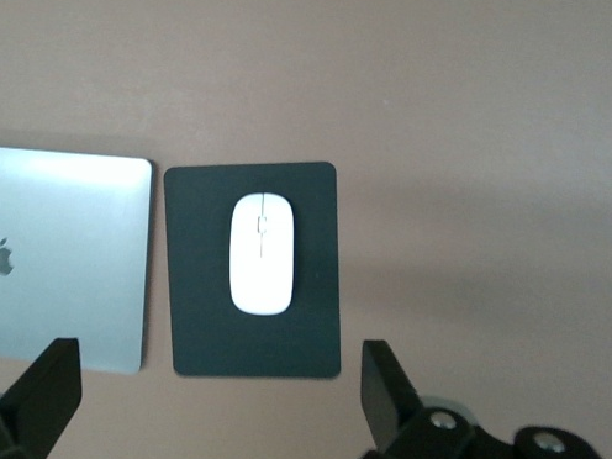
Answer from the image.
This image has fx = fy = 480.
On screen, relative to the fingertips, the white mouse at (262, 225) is higher.
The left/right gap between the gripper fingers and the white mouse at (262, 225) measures 2.0 centimetres to the right.
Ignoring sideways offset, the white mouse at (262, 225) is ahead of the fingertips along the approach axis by 27.2 centimetres.
